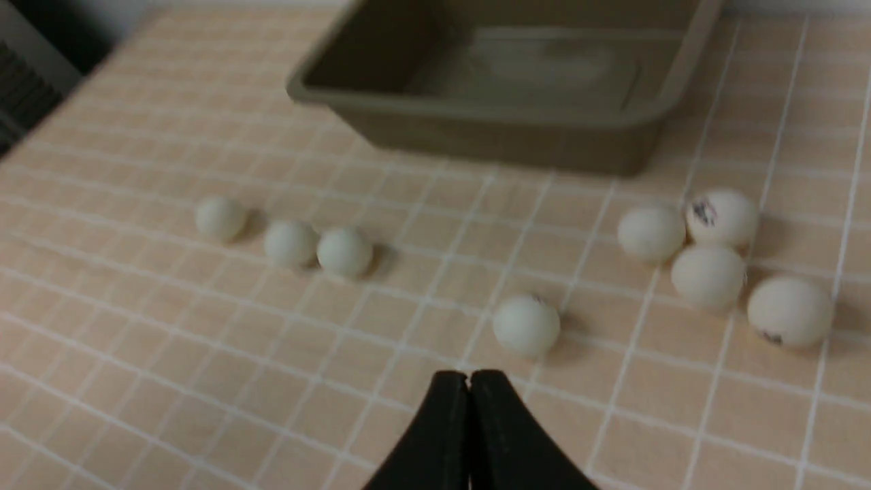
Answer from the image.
If I poke the right side of the smooth round white ball located at (709, 267), as seen in the image, does it move closer to the smooth matte white ball located at (222, 213)?
(a) yes
(b) no
(a) yes
To carry the smooth round white ball located at (709, 267) over to the smooth matte white ball located at (222, 213), should the arm head toward the left side of the frame?
(a) yes
(b) no
(a) yes
